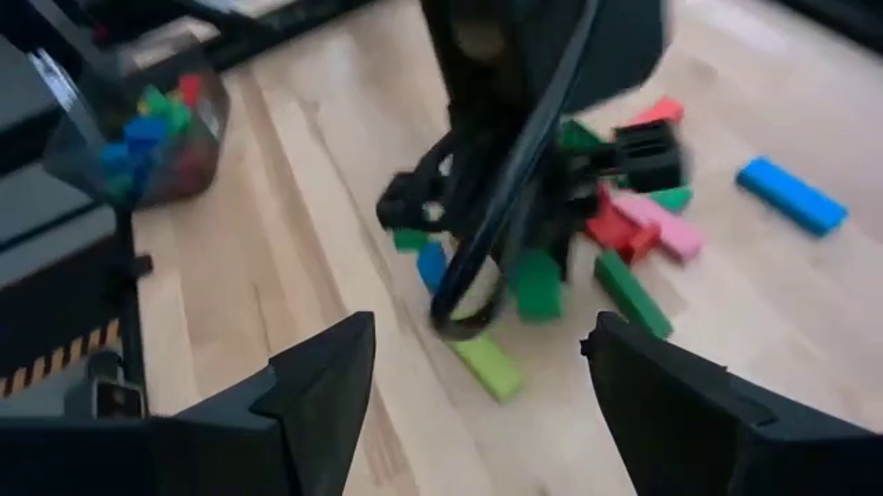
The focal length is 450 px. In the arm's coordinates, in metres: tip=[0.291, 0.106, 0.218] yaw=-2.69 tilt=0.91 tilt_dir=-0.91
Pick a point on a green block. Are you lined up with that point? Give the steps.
Green block: at (676, 205)
Going straight down, the gripper lands at: (549, 442)
Offset right in the image ≈ 0.121 m
Offset up in the image ≈ 0.175 m
Image right, in the arm's axes = (cos(yaw), sin(yaw)) = (cos(-2.69), sin(-2.69)) = (-0.900, -0.436)
Image up, in the arm's axes = (-sin(yaw), cos(yaw)) = (0.436, -0.900)
Move = offset right * image right + offset up * image up = 0.121 * (-0.900, -0.436) + 0.175 * (0.436, -0.900) = (-0.033, -0.210) m
New position = tip + move = (0.291, 0.106) + (-0.033, -0.210) = (0.258, -0.104) m
Length of the move = sqrt((-0.033)^2 + (-0.210)^2) = 0.213 m
Lined up (within 0.02 m)? 0.213 >= 0.02, so no
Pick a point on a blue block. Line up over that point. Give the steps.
Blue block: at (814, 211)
Going straight down, the gripper lands at: (549, 442)
Offset right in the image ≈ 0.214 m
Offset up in the image ≈ 0.154 m
Image right, in the arm's axes = (cos(yaw), sin(yaw)) = (cos(-2.69), sin(-2.69)) = (-0.900, -0.436)
Image up, in the arm's axes = (-sin(yaw), cos(yaw)) = (0.436, -0.900)
Move = offset right * image right + offset up * image up = 0.214 * (-0.900, -0.436) + 0.154 * (0.436, -0.900) = (-0.125, -0.232) m
New position = tip + move = (0.291, 0.106) + (-0.125, -0.232) = (0.166, -0.126) m
Length of the move = sqrt((-0.125)^2 + (-0.232)^2) = 0.264 m
Lined up to begin with (within 0.02 m)? 0.264 >= 0.02, so no
